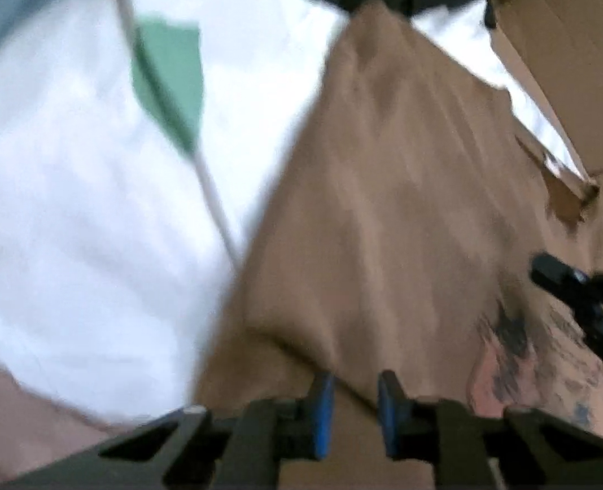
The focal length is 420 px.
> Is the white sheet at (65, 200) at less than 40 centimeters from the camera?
yes
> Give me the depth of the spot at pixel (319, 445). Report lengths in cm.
9.2 centimeters, roughly.
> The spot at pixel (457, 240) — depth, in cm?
Depth: 26.6 centimeters.
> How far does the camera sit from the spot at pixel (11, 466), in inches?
Looks like 4.6 inches.
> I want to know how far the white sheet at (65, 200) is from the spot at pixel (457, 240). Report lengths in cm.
Roughly 23.2 centimeters.
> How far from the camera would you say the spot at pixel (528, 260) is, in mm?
311 millimeters, roughly.
